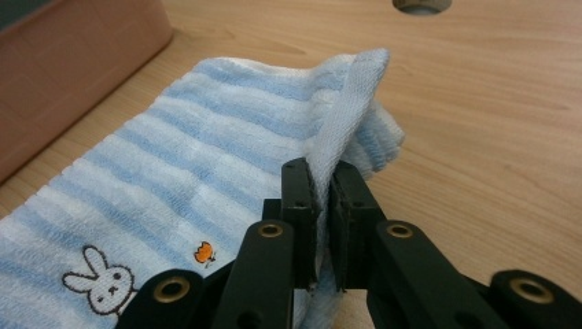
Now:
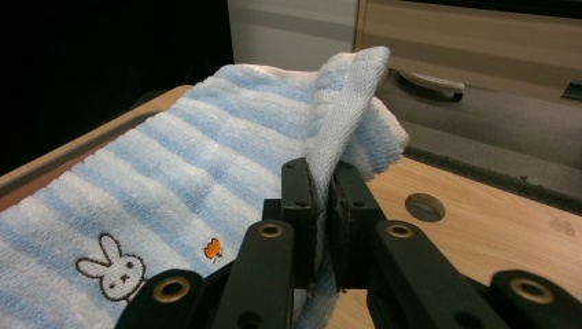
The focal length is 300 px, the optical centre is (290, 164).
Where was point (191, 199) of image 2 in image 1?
moved
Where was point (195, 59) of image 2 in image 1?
out of view
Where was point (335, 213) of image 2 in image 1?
on the gripper
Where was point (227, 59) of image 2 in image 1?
out of view
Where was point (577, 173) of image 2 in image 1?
out of view
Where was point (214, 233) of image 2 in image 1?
moved
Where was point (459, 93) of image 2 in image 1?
out of view
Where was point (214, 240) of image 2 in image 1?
moved
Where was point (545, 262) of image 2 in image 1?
out of view
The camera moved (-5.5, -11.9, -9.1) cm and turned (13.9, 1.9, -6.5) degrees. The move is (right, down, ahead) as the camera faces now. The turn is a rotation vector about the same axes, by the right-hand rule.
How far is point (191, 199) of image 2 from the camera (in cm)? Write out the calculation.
In image 1: it moved, so can't triangulate
Depth ≈ 13.3 cm
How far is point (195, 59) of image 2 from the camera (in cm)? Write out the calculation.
In image 1: out of view, so can't triangulate
Depth ≈ 148.0 cm
